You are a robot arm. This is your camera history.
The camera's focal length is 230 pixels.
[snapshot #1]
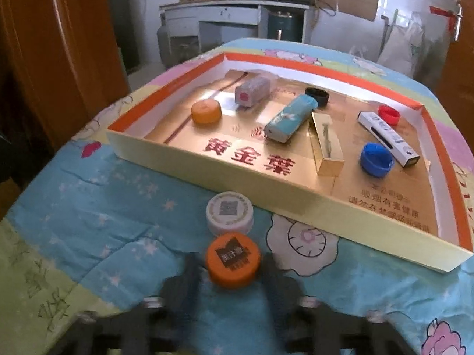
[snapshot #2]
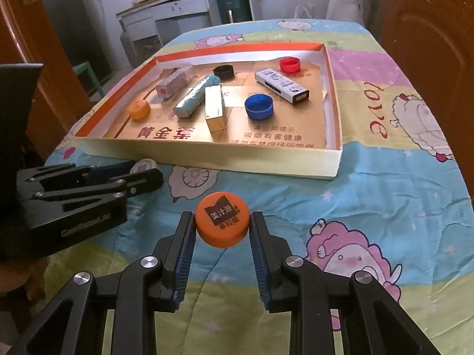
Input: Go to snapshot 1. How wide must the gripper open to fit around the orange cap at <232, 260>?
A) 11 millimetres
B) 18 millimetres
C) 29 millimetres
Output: C
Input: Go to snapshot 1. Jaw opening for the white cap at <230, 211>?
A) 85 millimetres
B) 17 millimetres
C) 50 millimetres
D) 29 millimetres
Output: D
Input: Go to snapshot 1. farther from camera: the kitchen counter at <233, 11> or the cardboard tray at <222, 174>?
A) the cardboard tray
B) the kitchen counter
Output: B
